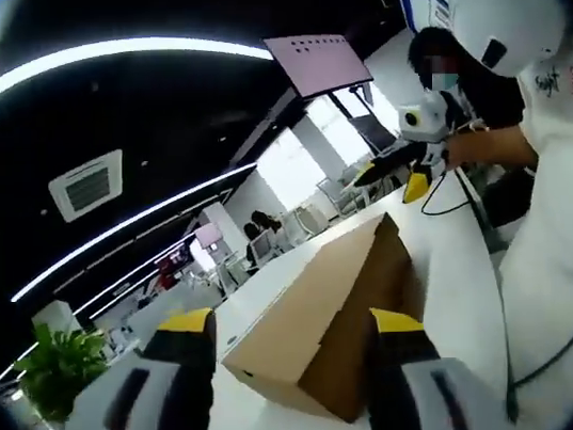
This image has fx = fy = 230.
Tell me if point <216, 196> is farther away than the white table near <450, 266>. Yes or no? Yes.
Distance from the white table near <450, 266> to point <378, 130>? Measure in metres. 0.94 m.
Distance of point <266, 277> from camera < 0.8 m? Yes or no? No.
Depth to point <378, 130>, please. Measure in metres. 1.02 m.
